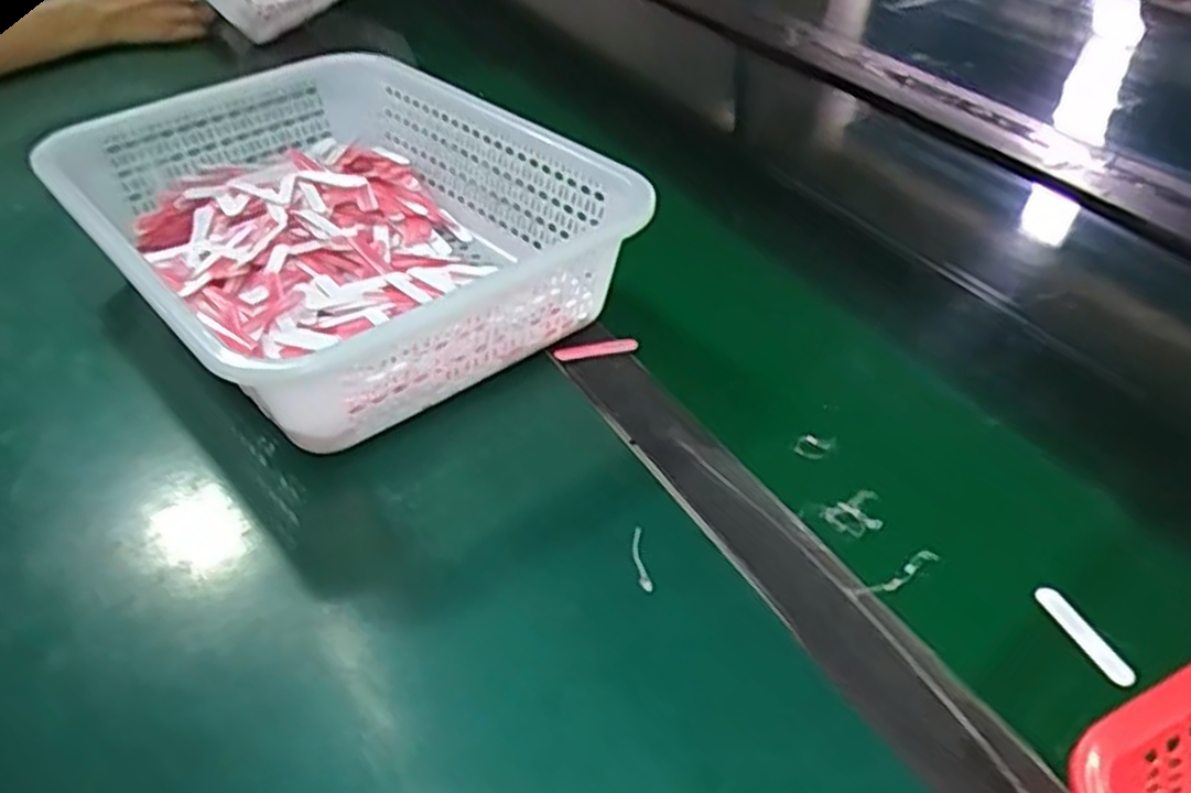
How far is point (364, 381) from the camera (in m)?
0.488
